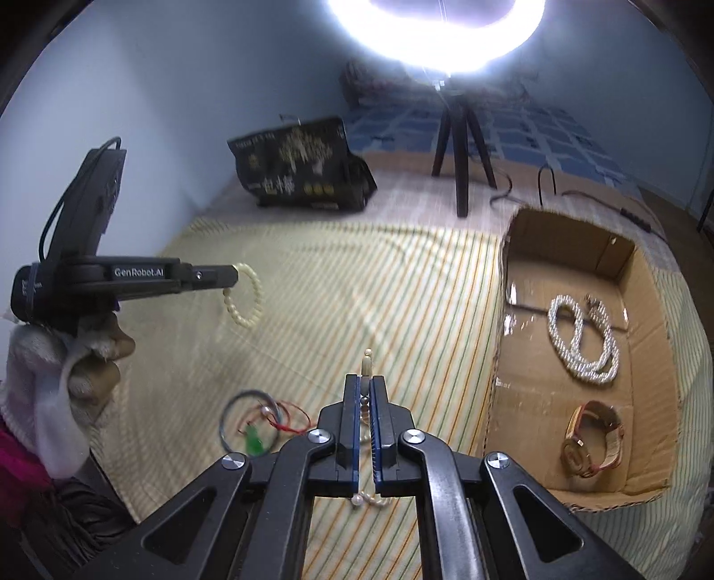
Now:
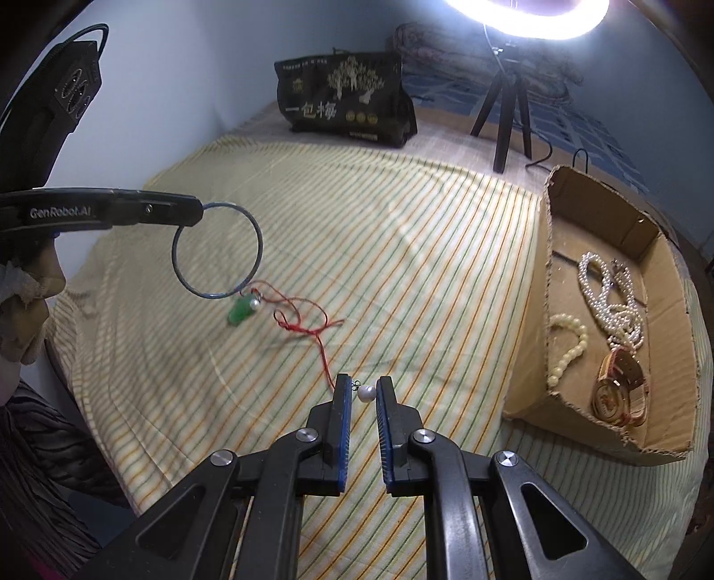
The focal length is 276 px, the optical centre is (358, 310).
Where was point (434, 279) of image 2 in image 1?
[399, 367]
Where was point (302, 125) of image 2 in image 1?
[267, 199]
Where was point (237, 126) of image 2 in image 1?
[209, 204]
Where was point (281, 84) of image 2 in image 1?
[238, 162]
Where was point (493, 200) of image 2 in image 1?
[455, 258]
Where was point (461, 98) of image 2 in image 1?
[421, 127]
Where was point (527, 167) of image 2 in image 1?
[491, 203]
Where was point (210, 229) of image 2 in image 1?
[200, 331]
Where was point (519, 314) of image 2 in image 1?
[483, 386]
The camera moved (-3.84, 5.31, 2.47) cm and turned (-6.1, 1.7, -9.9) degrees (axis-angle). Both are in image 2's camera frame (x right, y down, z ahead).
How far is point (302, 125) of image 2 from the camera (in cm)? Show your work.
In image 1: (267, 199)
Lens distortion: too large to triangulate
Depth ≈ 39.1 cm
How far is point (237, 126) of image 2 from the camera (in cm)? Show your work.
In image 1: (209, 204)
Lens distortion: too large to triangulate
Depth ≈ 47.7 cm
